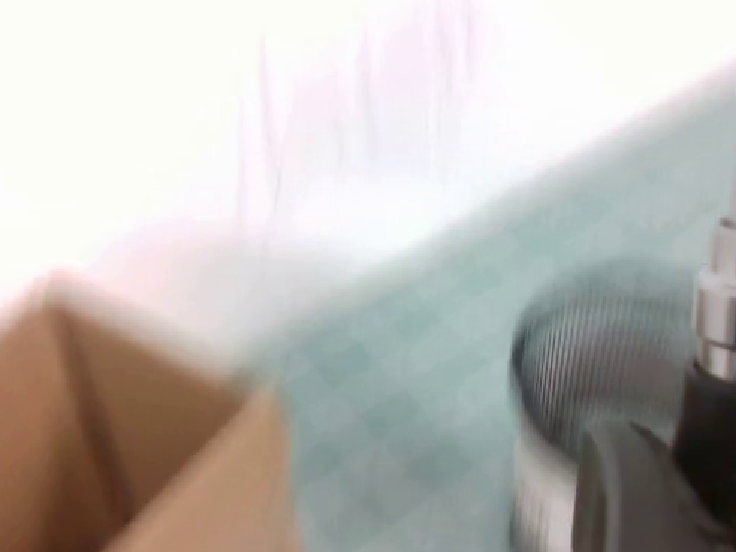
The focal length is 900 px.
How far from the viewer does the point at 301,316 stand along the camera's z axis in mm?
537

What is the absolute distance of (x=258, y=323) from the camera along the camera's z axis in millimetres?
523

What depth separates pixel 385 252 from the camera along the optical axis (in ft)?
1.807

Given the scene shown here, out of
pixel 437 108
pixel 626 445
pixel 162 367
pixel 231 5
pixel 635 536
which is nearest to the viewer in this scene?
pixel 635 536

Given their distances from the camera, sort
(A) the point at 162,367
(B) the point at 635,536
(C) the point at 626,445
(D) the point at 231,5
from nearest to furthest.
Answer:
(B) the point at 635,536, (C) the point at 626,445, (A) the point at 162,367, (D) the point at 231,5

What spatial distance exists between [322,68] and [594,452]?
378 mm

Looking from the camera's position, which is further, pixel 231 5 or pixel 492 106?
pixel 492 106

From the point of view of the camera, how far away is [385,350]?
50.3cm

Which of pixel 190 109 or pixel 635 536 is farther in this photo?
pixel 190 109

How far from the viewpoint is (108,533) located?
1.250ft

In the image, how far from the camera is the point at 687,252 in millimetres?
543

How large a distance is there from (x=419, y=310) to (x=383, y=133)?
0.103 m

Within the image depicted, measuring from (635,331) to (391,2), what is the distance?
8.03 inches

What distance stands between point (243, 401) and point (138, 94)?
0.582ft

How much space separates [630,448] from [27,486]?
0.951 feet

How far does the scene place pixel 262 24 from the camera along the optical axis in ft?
1.400

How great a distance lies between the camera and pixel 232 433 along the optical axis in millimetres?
275

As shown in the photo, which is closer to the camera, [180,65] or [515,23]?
[180,65]

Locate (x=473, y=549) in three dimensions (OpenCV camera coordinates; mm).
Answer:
(47, 121, 398)

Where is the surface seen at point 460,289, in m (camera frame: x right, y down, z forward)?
(0.055, 0.008, 0.537)

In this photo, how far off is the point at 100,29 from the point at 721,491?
1.129 feet

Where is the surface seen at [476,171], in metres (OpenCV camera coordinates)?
(0.067, -0.065, 0.560)

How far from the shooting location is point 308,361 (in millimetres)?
502
